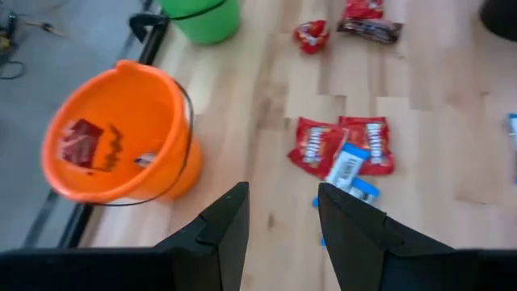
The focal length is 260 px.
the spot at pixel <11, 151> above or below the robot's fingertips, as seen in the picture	above
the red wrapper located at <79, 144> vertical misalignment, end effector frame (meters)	down by 0.051
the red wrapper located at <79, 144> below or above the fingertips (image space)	above
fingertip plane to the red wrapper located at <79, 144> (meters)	0.210
